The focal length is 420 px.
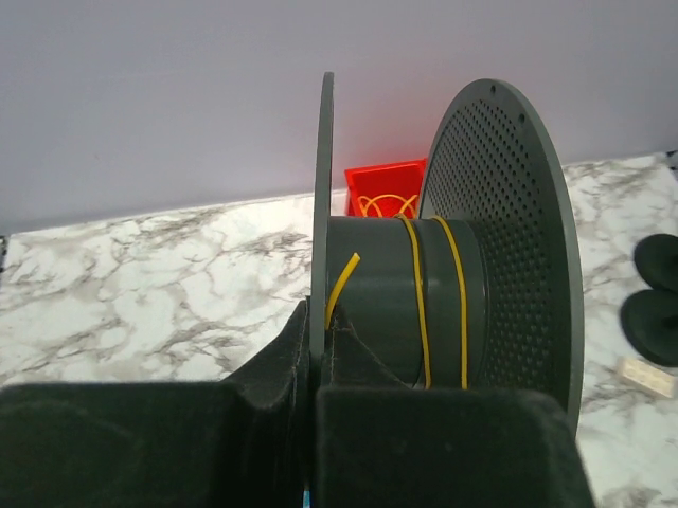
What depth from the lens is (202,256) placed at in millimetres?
614

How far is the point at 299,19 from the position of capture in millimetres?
425

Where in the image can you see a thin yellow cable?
(420, 296)

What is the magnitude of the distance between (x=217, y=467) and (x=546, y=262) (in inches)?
4.31

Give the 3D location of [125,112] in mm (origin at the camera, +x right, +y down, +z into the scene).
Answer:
(-255, -173, 484)

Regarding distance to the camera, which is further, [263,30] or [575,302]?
[263,30]

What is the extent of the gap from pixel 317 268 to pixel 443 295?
7.1 centimetres

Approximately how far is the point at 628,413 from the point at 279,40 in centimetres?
63.5

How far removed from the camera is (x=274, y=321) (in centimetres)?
57.6

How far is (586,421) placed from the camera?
0.536 metres

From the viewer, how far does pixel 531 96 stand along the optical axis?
583mm

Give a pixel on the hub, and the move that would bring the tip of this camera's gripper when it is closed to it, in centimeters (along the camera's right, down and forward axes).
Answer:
(387,286), offset (2.3, -0.8, 0.7)

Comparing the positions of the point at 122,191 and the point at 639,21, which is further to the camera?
the point at 122,191

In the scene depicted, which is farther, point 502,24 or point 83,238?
point 83,238

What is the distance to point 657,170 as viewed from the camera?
2.430 feet

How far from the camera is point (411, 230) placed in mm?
167

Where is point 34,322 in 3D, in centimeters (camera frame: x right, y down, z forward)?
(-41.7, 8.6, 55.6)

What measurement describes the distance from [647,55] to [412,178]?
13.75 inches

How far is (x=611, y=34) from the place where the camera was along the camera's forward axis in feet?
1.678
